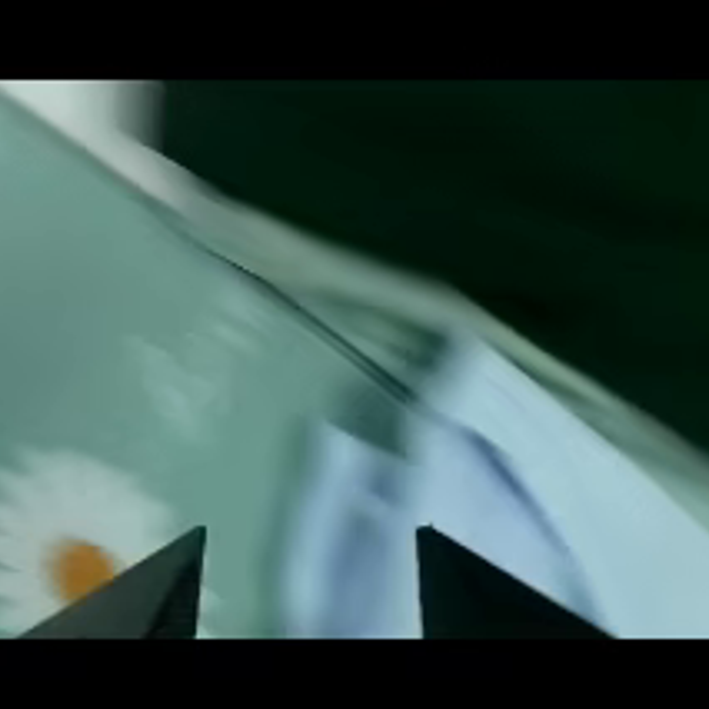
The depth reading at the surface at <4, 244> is 15.1 in.
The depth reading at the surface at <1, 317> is 14.8 in.
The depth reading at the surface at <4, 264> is 14.9 in.
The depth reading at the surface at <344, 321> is 15.9 in.
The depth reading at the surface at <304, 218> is 15.7 in.
